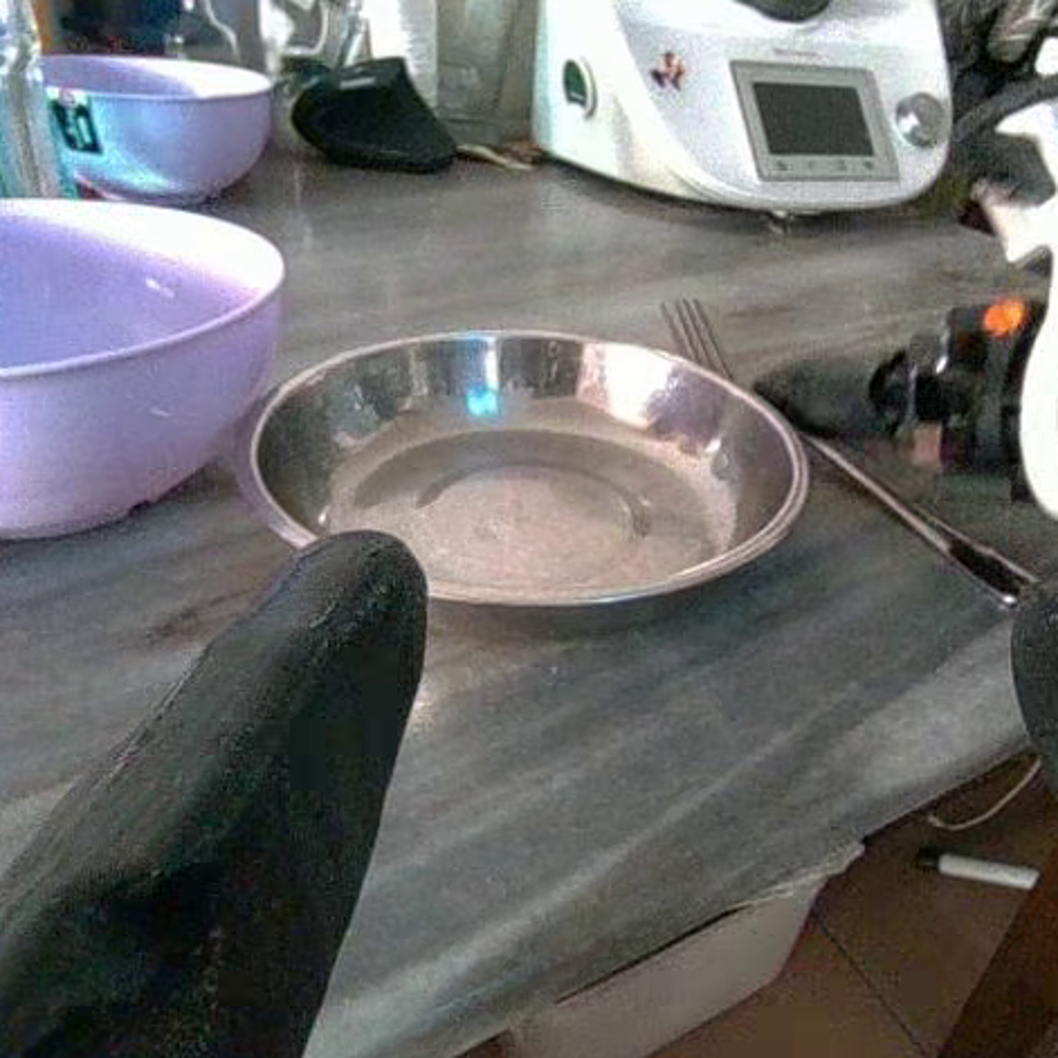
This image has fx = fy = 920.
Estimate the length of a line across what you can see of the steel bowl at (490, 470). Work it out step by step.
Physical size ≈ 15.6 cm
Opposite edges: (239, 470), (807, 470)
Apparent size = 807 - 239 = 568 px
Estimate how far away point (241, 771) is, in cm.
6.2
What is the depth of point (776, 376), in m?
0.35
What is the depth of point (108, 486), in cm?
22.8
